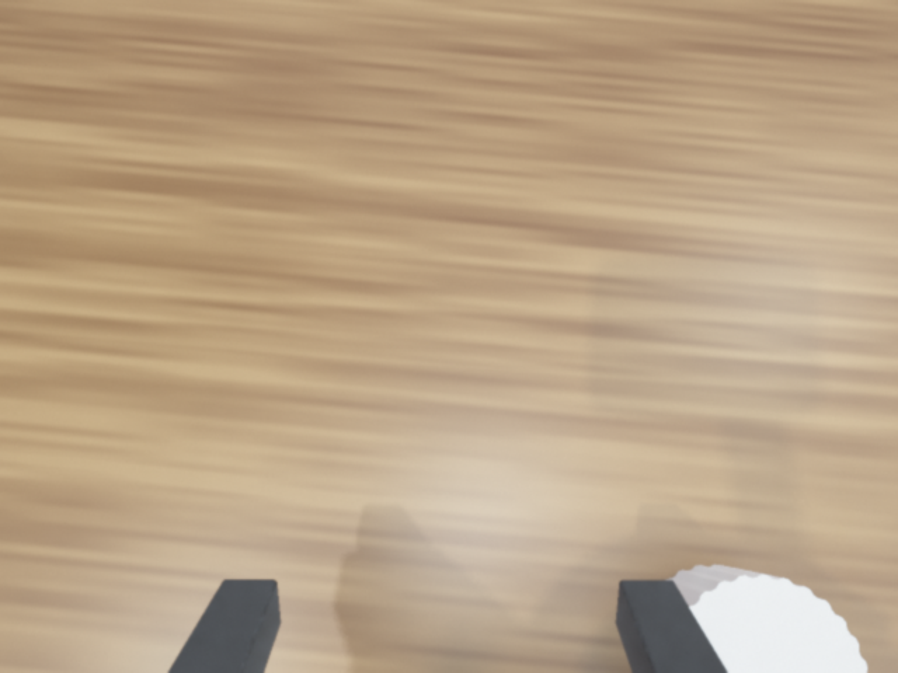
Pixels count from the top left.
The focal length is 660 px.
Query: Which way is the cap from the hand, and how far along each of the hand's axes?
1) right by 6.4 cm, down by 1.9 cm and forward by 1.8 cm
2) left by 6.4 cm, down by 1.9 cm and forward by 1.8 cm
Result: 1) right by 6.4 cm, down by 1.9 cm and forward by 1.8 cm
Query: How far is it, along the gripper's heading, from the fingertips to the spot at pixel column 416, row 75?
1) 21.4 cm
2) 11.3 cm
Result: 2) 11.3 cm
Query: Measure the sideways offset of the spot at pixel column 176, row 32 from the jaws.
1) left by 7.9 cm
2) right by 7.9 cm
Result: 1) left by 7.9 cm
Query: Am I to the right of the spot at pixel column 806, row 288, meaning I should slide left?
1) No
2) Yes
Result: 1) No
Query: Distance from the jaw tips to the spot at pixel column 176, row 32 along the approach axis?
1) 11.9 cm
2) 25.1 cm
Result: 1) 11.9 cm
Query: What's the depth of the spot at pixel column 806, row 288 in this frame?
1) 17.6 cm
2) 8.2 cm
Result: 1) 17.6 cm
